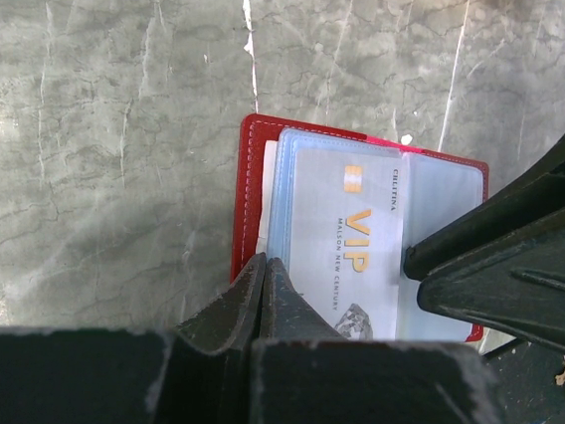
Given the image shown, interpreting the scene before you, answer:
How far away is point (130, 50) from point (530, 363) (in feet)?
1.01

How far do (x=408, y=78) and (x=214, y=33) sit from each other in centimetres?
10.3

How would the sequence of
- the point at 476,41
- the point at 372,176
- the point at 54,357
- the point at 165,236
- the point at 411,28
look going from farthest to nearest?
the point at 476,41
the point at 411,28
the point at 372,176
the point at 165,236
the point at 54,357

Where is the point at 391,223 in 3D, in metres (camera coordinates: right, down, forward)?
(0.048, 0.005, 0.171)

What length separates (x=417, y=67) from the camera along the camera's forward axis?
0.655 feet

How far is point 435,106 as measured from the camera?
208 millimetres

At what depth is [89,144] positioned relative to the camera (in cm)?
12.3

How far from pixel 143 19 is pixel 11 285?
0.308 ft

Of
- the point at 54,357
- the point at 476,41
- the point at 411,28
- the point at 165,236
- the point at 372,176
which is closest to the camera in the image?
the point at 54,357

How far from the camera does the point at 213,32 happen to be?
143mm

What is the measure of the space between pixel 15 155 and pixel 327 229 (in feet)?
0.36

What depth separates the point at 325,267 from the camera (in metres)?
0.16

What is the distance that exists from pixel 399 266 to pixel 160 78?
0.12 m

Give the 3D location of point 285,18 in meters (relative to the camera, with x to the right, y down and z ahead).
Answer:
(0.001, -0.079, 0.159)

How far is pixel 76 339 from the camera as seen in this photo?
3.4 centimetres

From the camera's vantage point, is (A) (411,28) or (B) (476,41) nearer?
(A) (411,28)

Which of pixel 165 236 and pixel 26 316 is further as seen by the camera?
pixel 165 236

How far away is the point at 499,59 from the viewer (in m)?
0.24

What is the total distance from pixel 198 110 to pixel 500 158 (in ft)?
0.64

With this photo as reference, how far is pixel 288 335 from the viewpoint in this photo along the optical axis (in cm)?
7.6

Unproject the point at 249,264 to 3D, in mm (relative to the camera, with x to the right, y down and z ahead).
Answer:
(-11, 18, 132)

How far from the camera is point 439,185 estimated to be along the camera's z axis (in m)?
0.19
